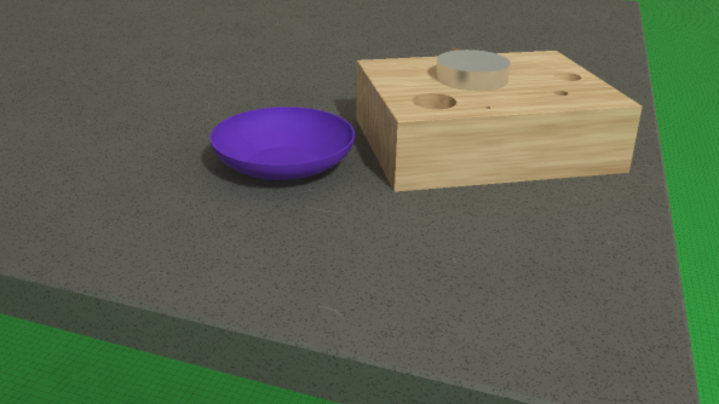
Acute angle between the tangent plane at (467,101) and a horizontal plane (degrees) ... 0
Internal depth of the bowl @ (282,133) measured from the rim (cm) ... 2.1
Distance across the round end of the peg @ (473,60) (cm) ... 4.9
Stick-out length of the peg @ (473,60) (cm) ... 1.3
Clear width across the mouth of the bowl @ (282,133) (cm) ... 9.0
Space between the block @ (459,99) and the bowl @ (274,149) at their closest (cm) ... 1.7
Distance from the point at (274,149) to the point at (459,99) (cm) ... 12.9
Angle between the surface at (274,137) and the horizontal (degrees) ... 30
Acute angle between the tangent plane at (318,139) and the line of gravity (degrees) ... 58
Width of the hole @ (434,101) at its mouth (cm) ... 2.8
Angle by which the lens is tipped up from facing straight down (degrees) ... 61
